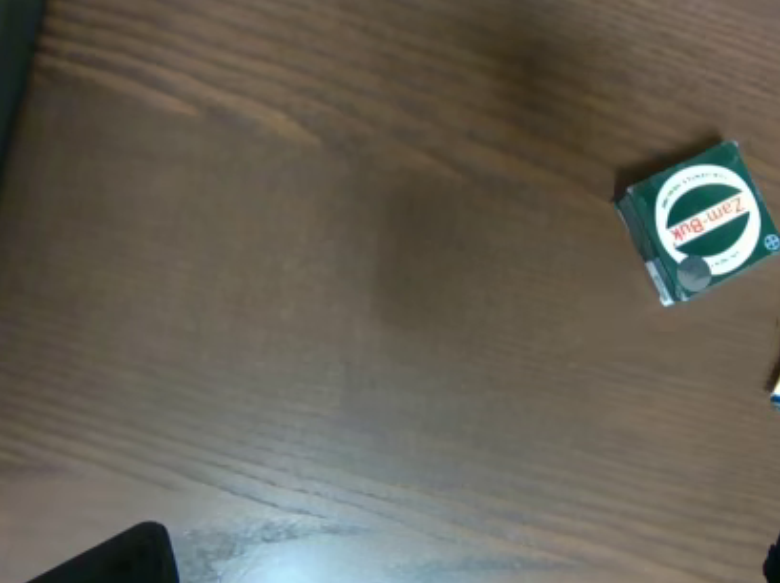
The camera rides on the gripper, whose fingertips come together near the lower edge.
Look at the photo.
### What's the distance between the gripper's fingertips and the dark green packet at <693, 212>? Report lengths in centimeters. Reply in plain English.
The dark green packet at <693, 212> lies roughly 25.4 cm from the fingertips.

